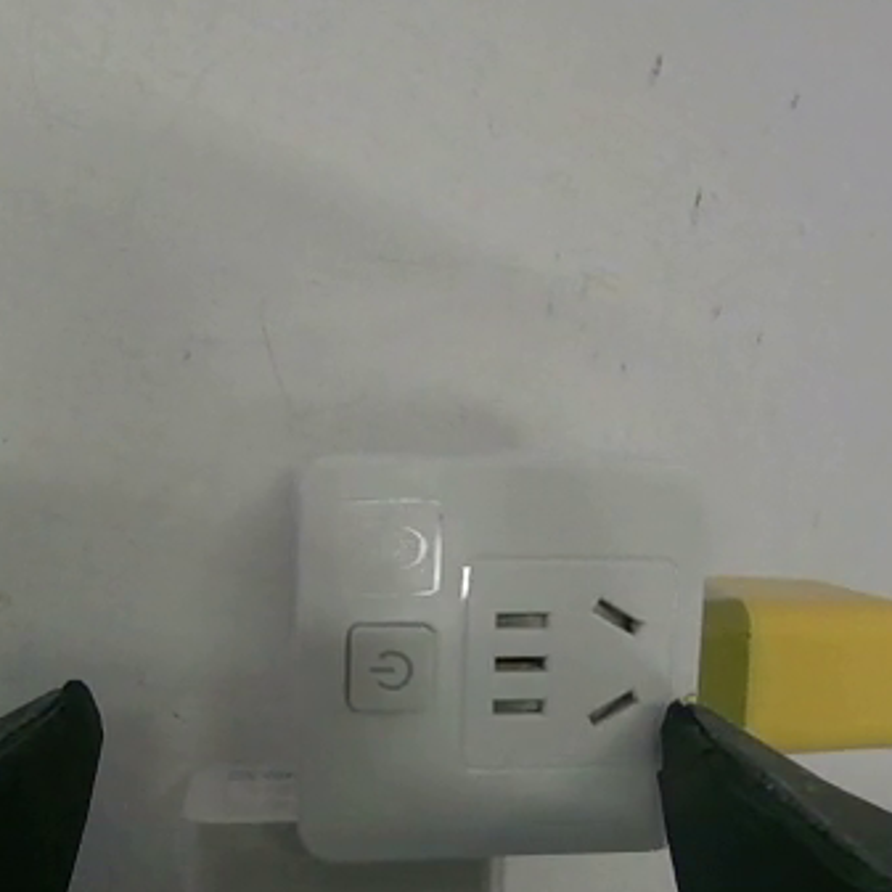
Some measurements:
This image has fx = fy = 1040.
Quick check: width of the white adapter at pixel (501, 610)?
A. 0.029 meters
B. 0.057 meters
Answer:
B. 0.057 meters
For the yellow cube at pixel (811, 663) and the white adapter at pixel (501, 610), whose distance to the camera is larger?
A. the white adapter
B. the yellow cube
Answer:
B. the yellow cube
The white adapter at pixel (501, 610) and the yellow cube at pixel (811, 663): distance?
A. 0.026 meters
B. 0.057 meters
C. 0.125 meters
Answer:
B. 0.057 meters
